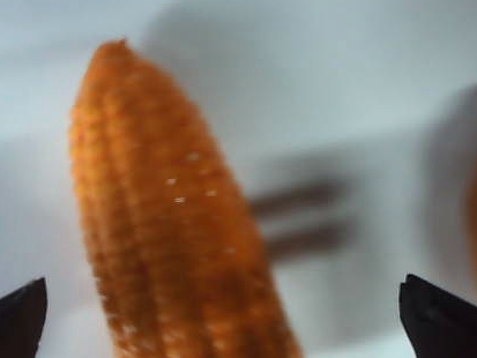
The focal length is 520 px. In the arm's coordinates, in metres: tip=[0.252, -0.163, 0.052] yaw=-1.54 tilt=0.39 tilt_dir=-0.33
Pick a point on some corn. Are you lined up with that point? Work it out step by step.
Corn: pixel (195, 293)
Where the gripper would land: (225, 295)
Gap right in the image ≈ -0.010 m
Gap up in the image ≈ 0.006 m
Image right, in the arm's axes = (cos(yaw), sin(yaw)) = (cos(-1.54), sin(-1.54)) = (0.031, -1.000)
Image up, in the arm's axes = (-sin(yaw), cos(yaw)) = (1.000, 0.031)
Move = gap right × image right + gap up × image up = -0.010 × (0.031, -1.000) + 0.006 × (1.000, 0.031) = (0.006, 0.010) m
Goal = tip + move = (0.252, -0.163) + (0.006, 0.010) = (0.258, -0.153) m
Distance to move = √(0.006² + 0.010²) = 0.012 m
Lined up (within 0.02 m)? 0.012 < 0.02, so yes
